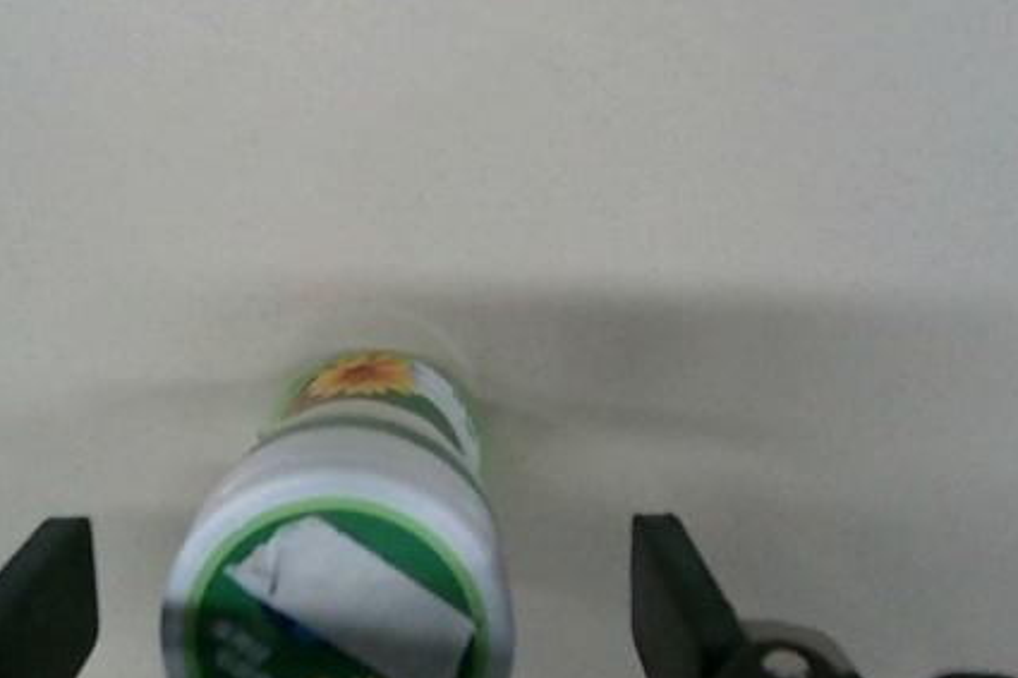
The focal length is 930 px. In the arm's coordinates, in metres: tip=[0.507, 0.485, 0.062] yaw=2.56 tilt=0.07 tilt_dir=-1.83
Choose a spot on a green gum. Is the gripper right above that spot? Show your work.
Green gum: pixel (348, 604)
Where the gripper would land: (367, 524)
Gap right in the picture ≈ -0.001 m
Gap up in the picture ≈ -0.003 m
Picture right, in the arm's axes = (cos(yaw), sin(yaw)) = (cos(2.56), sin(2.56)) = (-0.836, 0.549)
Picture up, in the arm's axes = (-sin(yaw), cos(yaw)) = (-0.549, -0.836)
Move = gap right × picture right + gap up × picture up = -0.001 × (-0.836, 0.549) + (-0.003) × (-0.549, -0.836) = (0.002, 0.002) m
Target = tip + move = (0.507, 0.485) + (0.002, 0.002) = (0.509, 0.487) m
Distance to move = √(0.002² + 0.002²) = 0.003 m
Lined up (within 0.02 m)? 0.003 < 0.02, so yes
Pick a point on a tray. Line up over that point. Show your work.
Tray: pixel (798, 63)
Where the gripper would land: (367, 524)
Gap right in the picture ≈ 0.095 m
Gap up in the picture ≈ 0.081 m
Picture right, in the arm's axes = (cos(yaw), sin(yaw)) = (cos(2.56), sin(2.56)) = (-0.836, 0.549)
Picture up, in the arm's axes = (-sin(yaw), cos(yaw)) = (-0.549, -0.836)
Move = gap right × picture right + gap up × picture up = 0.095 × (-0.836, 0.549) + 0.081 × (-0.549, -0.836) = (-0.124, -0.016) m
Target = tip + move = (0.507, 0.485) + (-0.124, -0.016) = (0.383, 0.469) m
Distance to move = √((-0.124)² + (-0.016)²) = 0.125 m
Lined up before moving (within 0.02 m)? 0.125 ≥ 0.02, so no
